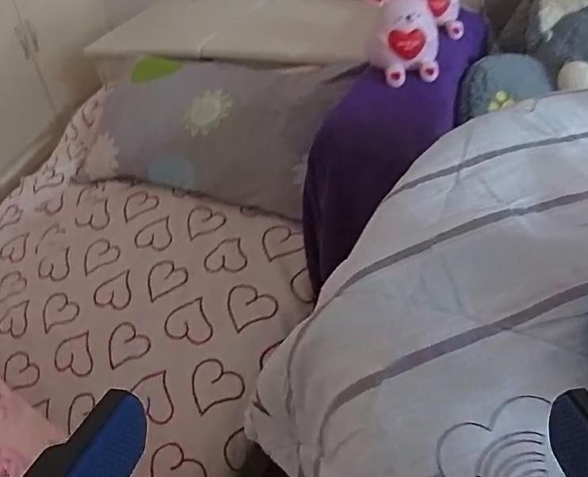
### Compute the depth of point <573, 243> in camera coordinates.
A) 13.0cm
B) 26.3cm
B) 26.3cm

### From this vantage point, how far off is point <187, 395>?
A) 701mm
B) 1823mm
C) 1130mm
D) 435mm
A) 701mm

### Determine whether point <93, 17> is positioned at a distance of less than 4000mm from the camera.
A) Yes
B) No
A) Yes

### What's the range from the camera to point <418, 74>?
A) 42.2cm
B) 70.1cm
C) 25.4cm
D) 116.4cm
B) 70.1cm

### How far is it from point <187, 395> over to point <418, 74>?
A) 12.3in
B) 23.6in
B) 23.6in

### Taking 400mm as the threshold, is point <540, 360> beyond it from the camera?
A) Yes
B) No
B) No

